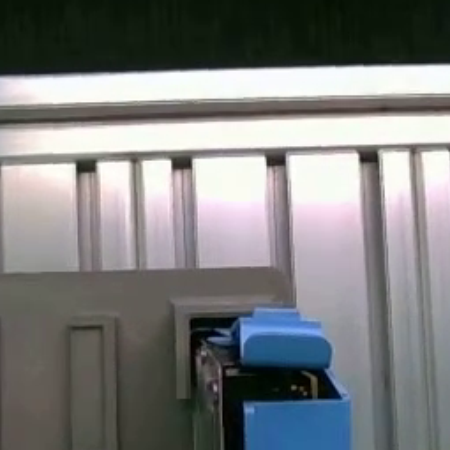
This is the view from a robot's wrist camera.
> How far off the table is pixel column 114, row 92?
Its height is 0.0 cm.
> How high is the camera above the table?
The camera is at 29.0 cm.
